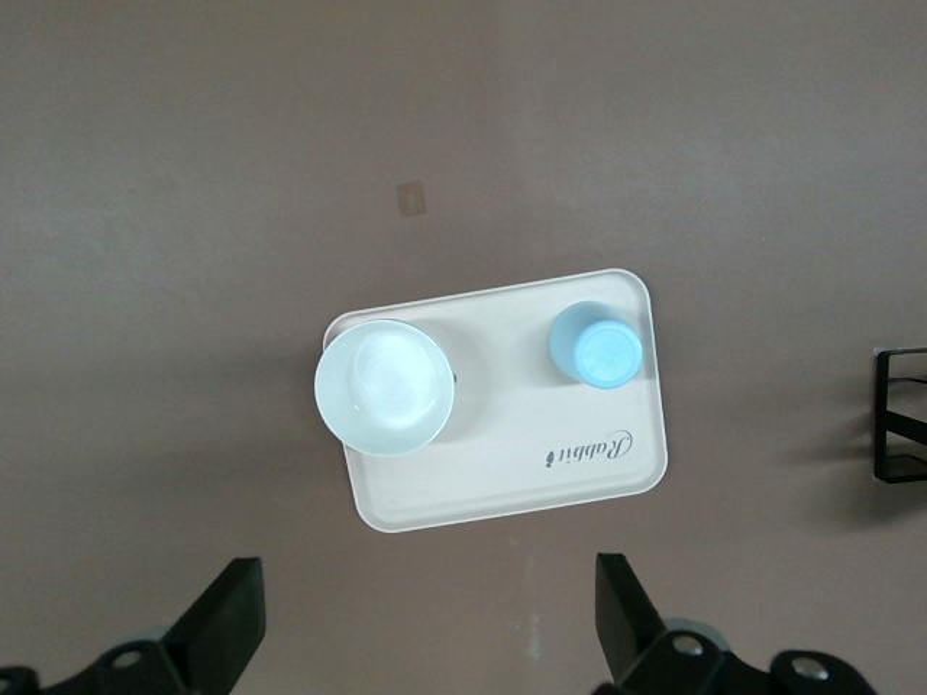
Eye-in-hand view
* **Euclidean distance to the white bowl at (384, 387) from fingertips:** 14.3 inches
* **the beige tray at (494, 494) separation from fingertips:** 15.7 inches
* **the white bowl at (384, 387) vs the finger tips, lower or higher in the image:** higher
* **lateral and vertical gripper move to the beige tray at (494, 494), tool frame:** right: 1.4 inches; down: 4.4 inches
